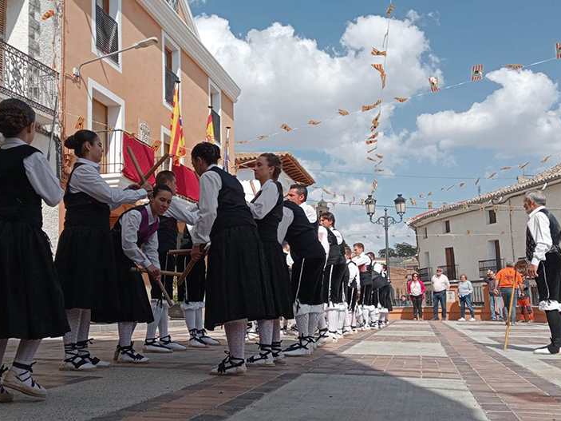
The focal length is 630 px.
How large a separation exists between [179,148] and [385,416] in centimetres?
1567

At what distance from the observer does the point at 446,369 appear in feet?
16.7

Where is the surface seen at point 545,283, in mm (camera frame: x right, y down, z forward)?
(2858, 783, 6795)

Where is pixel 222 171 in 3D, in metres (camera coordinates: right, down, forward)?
(-0.44, -0.30, 4.76)

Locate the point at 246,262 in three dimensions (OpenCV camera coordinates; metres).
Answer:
(-0.26, 0.39, 4.68)

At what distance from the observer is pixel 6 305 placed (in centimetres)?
339

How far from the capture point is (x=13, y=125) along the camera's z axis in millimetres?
3603

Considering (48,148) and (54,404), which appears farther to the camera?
(48,148)

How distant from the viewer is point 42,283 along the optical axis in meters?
3.51

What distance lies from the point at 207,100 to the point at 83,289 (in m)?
19.0

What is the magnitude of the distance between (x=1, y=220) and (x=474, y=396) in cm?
290

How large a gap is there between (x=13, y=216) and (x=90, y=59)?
1270 centimetres

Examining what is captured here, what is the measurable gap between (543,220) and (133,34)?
543 inches

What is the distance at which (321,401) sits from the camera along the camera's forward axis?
11.3ft

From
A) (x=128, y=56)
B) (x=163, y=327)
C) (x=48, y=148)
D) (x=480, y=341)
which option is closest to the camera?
(x=163, y=327)

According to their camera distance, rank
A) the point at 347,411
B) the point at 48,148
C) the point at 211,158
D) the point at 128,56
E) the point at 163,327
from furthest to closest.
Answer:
the point at 128,56 → the point at 48,148 → the point at 163,327 → the point at 211,158 → the point at 347,411

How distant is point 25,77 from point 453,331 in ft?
33.0

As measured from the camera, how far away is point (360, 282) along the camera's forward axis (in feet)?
42.0

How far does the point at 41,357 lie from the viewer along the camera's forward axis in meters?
5.97

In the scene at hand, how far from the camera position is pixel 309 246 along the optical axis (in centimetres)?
658

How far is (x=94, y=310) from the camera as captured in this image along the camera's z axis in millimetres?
4823

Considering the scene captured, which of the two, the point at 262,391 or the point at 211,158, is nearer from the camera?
the point at 262,391

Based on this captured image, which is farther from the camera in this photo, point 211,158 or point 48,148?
point 48,148
